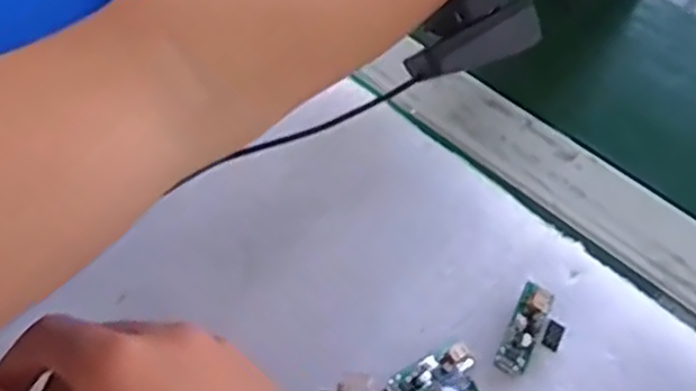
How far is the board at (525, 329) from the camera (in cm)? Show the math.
Edge pixels: (547, 290), (512, 376)
True span ~ 3.9 cm
Span in pixels = sqrt((547 - 512)**2 + (376 - 290)**2) = 93 px
Focal length ~ 760 px
Depth = focal length * true span / span in pixels = 760 * 3.9 / 93 = 31.9 cm
